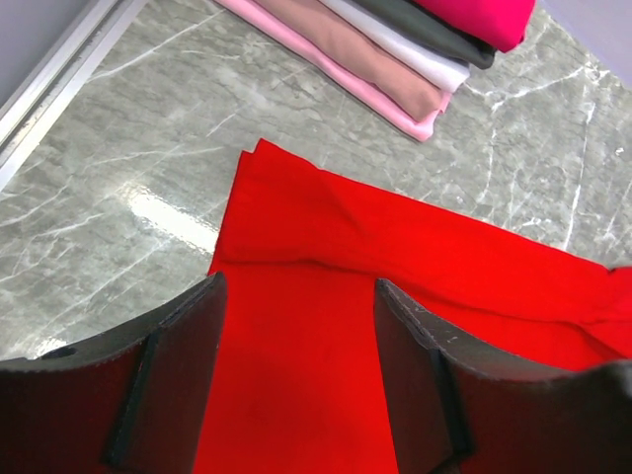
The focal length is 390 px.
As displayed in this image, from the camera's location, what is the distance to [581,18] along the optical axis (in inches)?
17.60

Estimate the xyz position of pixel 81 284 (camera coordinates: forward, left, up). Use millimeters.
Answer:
(268, 163, -32)

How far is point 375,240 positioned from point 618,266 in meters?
0.323

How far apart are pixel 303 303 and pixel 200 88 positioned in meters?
0.193

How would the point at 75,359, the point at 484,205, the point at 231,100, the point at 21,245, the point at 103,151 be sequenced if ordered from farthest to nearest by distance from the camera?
the point at 484,205, the point at 231,100, the point at 103,151, the point at 21,245, the point at 75,359

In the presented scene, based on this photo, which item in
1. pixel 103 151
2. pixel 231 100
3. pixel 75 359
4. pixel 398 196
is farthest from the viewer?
pixel 398 196

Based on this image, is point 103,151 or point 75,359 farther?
point 103,151

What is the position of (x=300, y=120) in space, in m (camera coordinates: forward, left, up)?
(0.335, 0.012, 0.103)

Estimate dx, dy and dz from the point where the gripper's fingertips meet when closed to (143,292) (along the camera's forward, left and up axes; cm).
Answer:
(13.2, 11.9, -2.1)

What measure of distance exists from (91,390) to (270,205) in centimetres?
26.2

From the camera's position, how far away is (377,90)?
0.338 m

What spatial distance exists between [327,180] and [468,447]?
0.286m

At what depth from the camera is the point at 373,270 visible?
33.8cm

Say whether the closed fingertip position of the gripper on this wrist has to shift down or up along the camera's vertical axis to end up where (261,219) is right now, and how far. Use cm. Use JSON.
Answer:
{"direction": "up", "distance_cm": 3.4}

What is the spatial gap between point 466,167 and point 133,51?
0.316 metres

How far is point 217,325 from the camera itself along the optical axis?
0.137 metres

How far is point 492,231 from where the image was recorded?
1.277 ft

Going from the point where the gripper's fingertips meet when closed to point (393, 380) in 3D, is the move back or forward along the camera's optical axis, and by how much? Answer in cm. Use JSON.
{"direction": "back", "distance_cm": 3.7}

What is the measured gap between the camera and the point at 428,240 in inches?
14.25

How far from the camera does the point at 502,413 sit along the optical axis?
0.163ft

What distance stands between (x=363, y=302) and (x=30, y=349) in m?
0.246

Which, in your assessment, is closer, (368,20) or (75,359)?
(75,359)

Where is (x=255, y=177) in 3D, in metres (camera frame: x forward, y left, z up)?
(0.316, 0.048, 0.051)

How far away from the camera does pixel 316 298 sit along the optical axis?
0.322 m

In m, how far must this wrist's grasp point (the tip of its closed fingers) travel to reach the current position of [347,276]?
0.186

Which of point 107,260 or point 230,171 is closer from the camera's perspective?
point 107,260

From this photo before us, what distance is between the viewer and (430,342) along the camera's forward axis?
0.281ft
